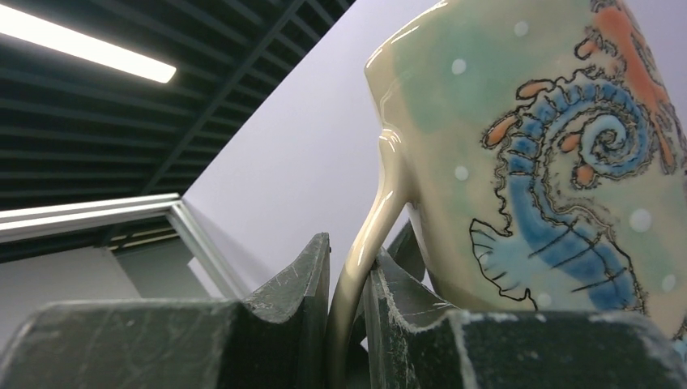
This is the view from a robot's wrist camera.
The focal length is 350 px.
depth from camera for the surface at 186,70
Use a full sentence. The camera is separated from the surface at 186,70 by 2.20 m.
Give me the depth of the surface at 138,126. Use a full sentence. Along the camera's viewing axis, the surface at 138,126 is 2.33 m out.
What's the depth of the surface at 22,252 in this frame? Use a full sentence. The camera is separated from the surface at 22,252 by 2.67 m.
Work out how far the surface at 54,185 is from the surface at 138,126. Use a full sentence. The estimated distance from the surface at 138,126 to the surface at 54,185 is 0.65 m.
Which is nearer in depth, the surface at 195,34 or the surface at 362,262? Use a full sentence. Looking at the surface at 195,34 and the surface at 362,262, what sits nearer the lens is the surface at 362,262.
